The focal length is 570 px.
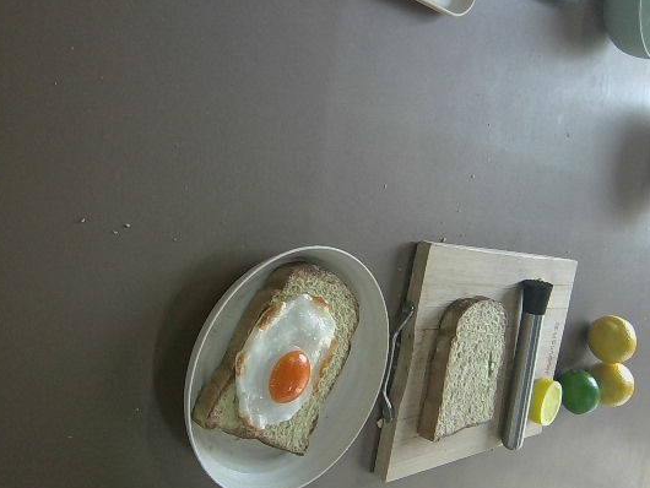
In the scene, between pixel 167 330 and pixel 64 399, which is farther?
pixel 167 330

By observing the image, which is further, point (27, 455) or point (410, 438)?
point (410, 438)

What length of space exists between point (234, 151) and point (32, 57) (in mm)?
140

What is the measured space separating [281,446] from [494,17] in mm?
456

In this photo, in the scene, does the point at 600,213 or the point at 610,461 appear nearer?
the point at 600,213

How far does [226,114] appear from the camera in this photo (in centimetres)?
38.7

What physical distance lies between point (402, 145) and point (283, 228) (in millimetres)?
151

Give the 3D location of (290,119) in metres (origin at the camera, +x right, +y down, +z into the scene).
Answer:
(-0.026, -0.093, 0.425)

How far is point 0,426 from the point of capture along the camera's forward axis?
1.055ft

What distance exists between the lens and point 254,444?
44.9 centimetres

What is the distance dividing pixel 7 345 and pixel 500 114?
0.512 metres

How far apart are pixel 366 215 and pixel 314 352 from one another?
0.434 feet

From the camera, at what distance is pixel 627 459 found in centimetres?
111.7

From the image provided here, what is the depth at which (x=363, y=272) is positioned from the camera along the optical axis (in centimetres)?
47.0

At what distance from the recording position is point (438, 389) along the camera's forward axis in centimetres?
57.1

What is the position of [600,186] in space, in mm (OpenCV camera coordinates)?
(385, -80, 816)

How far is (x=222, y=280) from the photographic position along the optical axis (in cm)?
40.7

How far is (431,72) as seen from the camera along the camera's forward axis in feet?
1.727

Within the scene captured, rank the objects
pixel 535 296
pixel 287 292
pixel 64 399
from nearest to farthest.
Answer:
pixel 64 399 < pixel 287 292 < pixel 535 296

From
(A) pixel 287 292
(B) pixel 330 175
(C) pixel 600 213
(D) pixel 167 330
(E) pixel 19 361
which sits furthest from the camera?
(C) pixel 600 213

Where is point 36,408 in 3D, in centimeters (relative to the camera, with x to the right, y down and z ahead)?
(-17.2, 9.8, 33.4)

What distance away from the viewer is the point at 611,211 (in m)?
0.857

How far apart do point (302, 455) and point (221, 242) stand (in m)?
0.193
